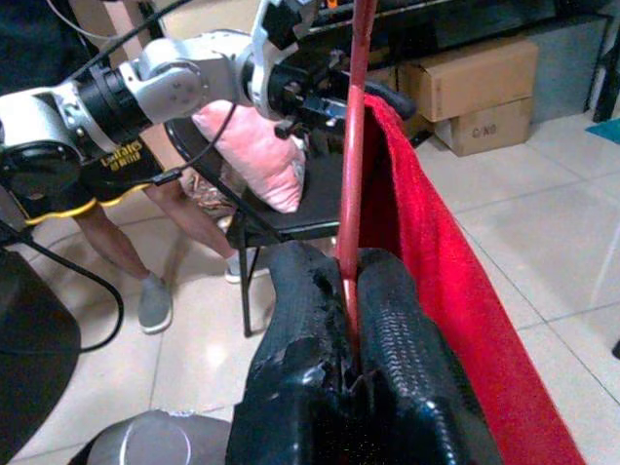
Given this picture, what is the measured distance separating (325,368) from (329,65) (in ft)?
1.04

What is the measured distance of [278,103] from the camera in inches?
13.26

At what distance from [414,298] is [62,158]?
328 millimetres

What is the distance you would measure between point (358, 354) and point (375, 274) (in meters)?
0.02

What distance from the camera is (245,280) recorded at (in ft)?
3.64

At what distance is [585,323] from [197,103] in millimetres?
1107

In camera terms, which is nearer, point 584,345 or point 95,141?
point 95,141

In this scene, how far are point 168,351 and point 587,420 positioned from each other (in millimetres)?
1128

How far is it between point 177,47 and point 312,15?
0.12 m

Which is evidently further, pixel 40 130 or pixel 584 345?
pixel 584 345

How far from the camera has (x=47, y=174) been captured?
1.033 feet

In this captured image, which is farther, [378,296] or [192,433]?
[192,433]

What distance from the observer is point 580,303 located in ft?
3.46

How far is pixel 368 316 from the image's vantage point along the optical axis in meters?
0.07

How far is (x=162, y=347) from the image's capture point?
1263 mm

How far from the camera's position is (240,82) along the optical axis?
0.36 m

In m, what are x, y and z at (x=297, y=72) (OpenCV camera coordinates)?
(-0.011, -0.131, 0.319)

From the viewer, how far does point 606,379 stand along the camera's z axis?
93.5cm

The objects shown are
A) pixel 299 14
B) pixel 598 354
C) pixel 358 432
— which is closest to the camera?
pixel 358 432

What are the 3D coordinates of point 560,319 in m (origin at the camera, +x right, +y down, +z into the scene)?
(0.654, 0.227, 1.036)

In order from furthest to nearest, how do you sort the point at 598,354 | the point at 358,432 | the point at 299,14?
the point at 598,354
the point at 299,14
the point at 358,432

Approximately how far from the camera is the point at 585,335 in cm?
100.0

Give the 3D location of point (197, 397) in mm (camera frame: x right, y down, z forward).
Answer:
(-315, 457, 1095)
